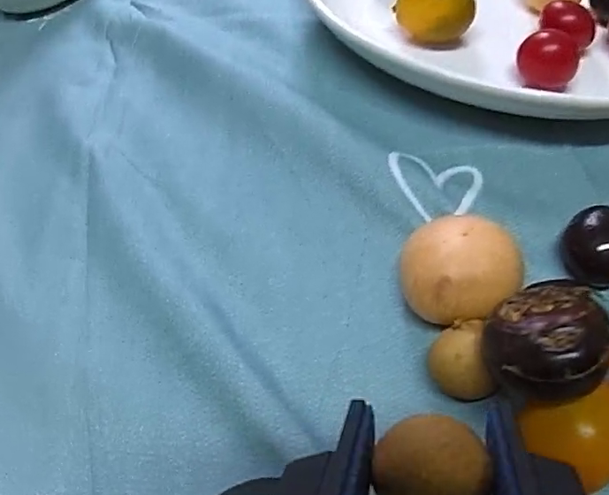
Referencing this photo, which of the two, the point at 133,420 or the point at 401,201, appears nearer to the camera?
the point at 133,420

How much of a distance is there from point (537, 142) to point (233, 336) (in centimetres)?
16.2

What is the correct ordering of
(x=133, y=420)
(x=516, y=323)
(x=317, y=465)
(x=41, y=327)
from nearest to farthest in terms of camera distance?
(x=317, y=465) < (x=516, y=323) < (x=133, y=420) < (x=41, y=327)

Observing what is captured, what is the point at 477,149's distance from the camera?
23.7 centimetres

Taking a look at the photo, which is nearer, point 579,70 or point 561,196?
point 561,196

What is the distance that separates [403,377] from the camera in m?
0.183

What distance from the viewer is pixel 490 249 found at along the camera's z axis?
0.177 m

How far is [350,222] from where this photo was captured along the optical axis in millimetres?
221

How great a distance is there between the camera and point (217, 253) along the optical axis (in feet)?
0.718

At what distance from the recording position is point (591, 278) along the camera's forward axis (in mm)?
186

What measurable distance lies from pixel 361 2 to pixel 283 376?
0.223 m

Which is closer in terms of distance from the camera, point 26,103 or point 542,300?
point 542,300

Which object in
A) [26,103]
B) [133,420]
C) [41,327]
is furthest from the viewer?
[26,103]

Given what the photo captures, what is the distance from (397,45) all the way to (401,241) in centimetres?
12.2

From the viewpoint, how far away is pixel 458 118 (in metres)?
0.249

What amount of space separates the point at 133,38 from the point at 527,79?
23.2cm

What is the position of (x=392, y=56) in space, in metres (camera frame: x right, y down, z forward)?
(0.035, -0.084, 0.226)

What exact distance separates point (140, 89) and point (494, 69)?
0.622 ft

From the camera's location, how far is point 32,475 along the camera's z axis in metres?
0.173

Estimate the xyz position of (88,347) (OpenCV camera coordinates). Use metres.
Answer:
(-0.086, 0.037, 0.200)

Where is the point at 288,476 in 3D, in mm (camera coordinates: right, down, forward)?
(-4, 42, 94)

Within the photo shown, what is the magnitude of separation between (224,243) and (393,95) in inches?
4.46

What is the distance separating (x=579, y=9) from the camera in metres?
0.246
